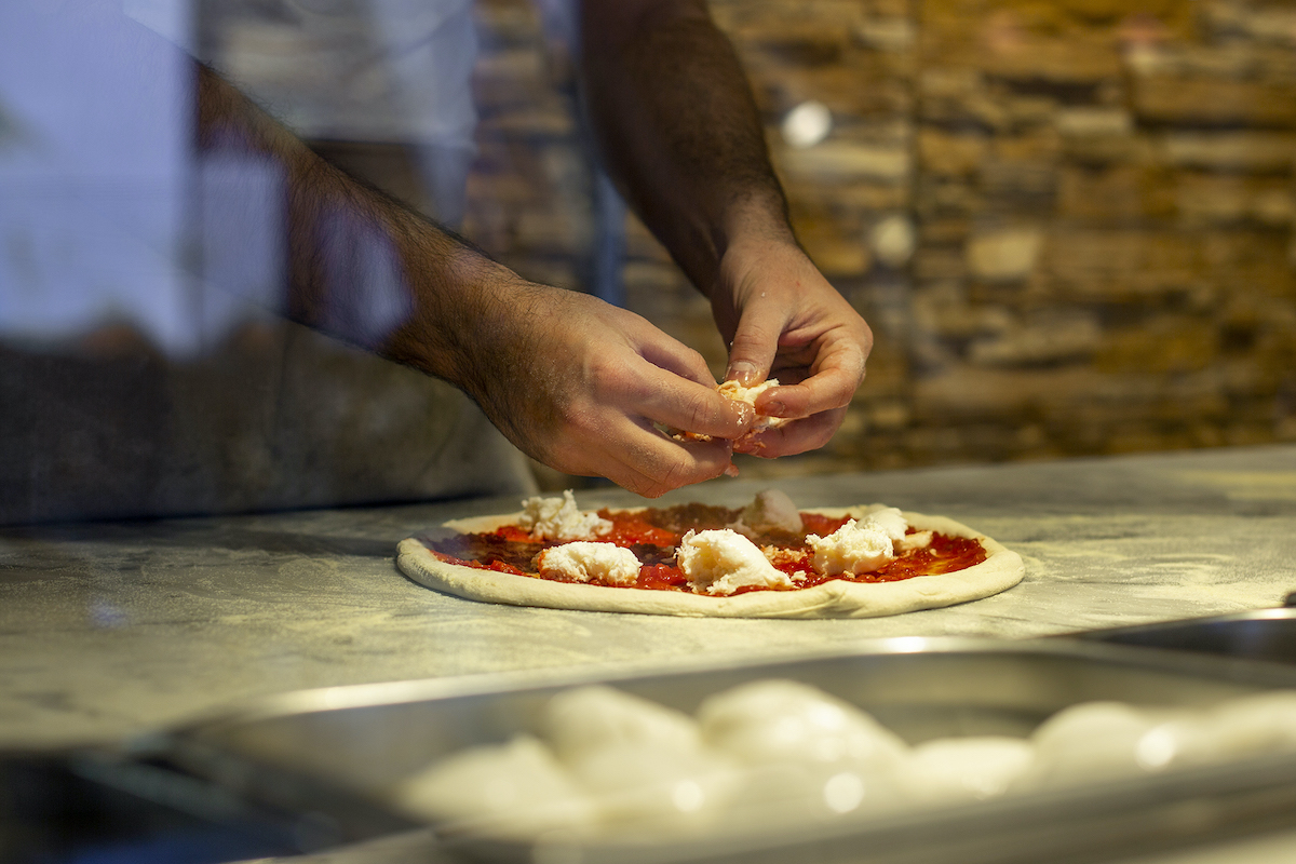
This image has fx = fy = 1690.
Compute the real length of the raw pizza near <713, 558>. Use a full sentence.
Measured along its longest side, the raw pizza near <713, 558> is about 0.314 m.

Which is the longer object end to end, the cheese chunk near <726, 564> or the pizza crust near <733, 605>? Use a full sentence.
Out of the cheese chunk near <726, 564> and the pizza crust near <733, 605>, the one that is bigger in person is the pizza crust.

